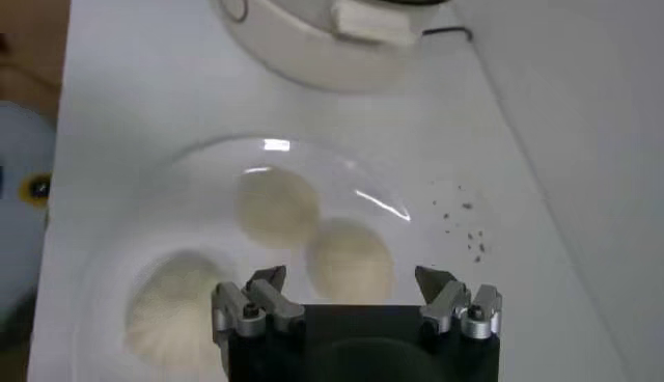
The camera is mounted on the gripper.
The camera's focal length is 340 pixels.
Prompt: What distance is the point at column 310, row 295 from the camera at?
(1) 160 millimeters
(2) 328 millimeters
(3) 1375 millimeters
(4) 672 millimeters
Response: (2)

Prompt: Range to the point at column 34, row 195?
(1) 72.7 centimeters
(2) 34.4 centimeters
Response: (1)

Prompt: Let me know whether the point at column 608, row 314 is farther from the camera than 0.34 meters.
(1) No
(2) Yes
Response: (2)

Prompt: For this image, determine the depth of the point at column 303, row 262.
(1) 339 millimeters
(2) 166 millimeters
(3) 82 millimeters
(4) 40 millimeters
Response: (1)

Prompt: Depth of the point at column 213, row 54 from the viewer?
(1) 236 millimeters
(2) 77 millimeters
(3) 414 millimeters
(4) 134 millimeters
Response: (3)

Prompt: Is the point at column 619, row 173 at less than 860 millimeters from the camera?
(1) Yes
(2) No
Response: (1)

